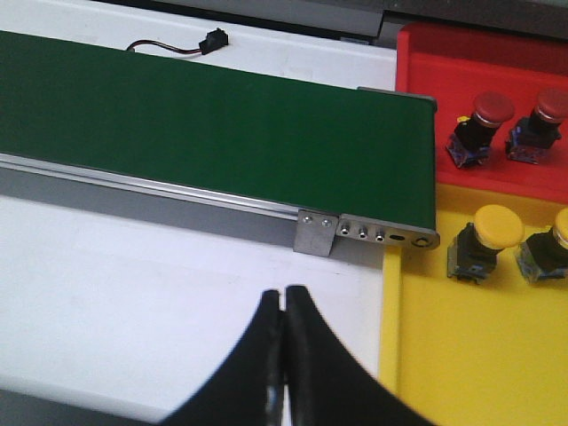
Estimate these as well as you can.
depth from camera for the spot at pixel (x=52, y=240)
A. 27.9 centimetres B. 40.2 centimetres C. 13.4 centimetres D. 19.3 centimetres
B.
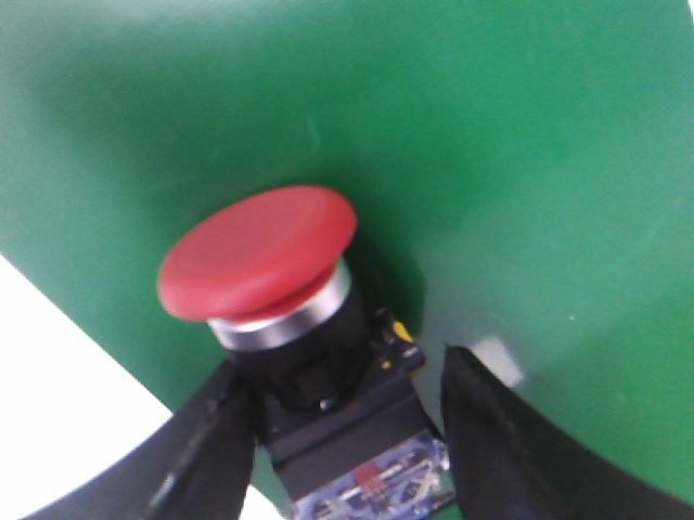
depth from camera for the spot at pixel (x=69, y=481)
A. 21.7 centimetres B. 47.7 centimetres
A.
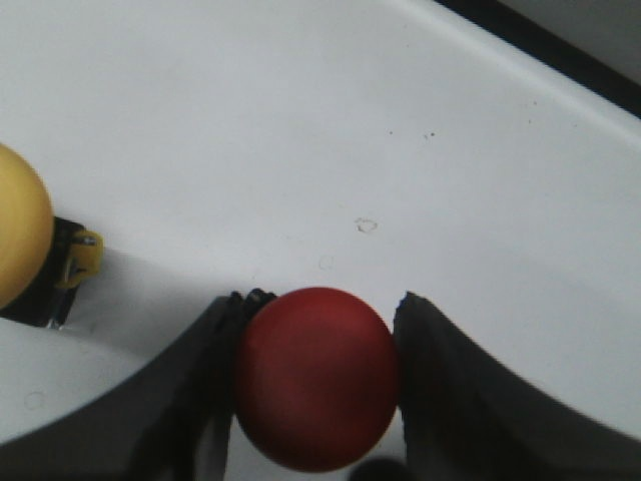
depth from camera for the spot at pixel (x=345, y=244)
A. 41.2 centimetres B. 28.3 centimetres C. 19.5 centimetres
C.
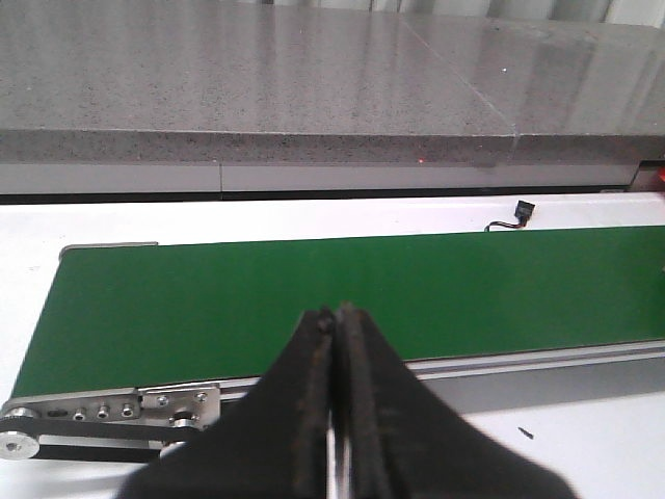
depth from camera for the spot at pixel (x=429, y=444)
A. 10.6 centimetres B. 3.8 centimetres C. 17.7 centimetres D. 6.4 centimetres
D.
